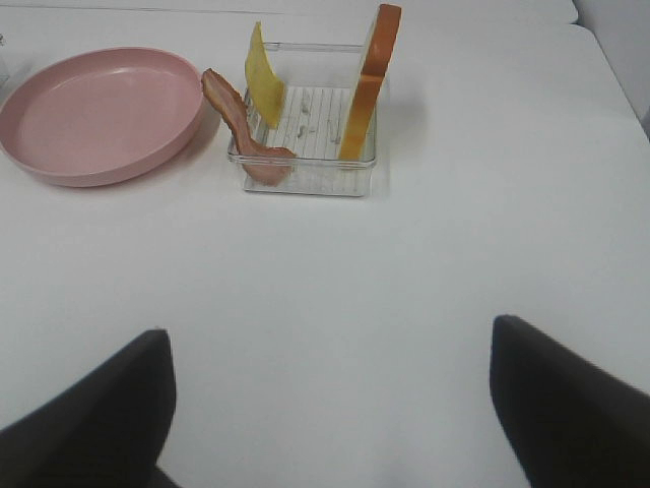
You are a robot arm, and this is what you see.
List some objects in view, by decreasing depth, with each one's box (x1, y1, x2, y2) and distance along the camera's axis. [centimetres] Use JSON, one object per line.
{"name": "clear plastic basket", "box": [229, 43, 377, 196], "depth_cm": 58.4}
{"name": "pink plate", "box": [0, 48, 203, 187], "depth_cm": 54.5}

